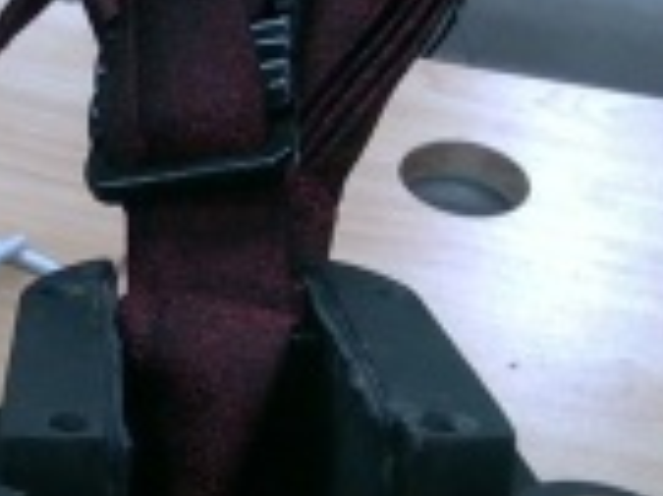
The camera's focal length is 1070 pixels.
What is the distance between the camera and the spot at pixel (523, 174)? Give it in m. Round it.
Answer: ~0.44 meters
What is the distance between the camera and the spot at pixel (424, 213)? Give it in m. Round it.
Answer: ~0.42 meters
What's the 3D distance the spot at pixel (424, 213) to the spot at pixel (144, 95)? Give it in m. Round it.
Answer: ~0.31 meters
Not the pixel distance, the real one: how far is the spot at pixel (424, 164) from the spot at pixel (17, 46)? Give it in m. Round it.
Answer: ~0.19 meters
